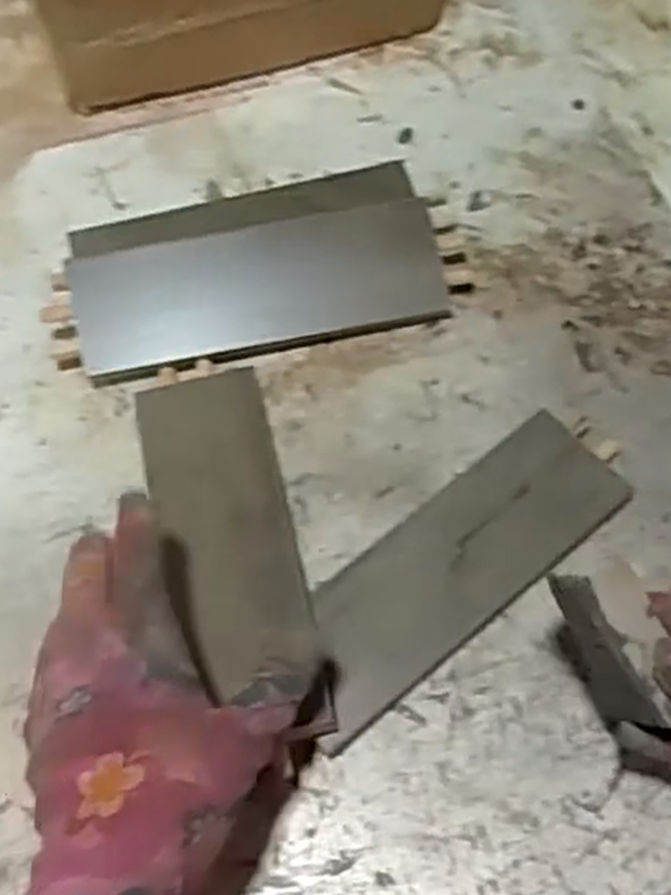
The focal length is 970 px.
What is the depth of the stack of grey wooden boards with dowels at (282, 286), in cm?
54.2
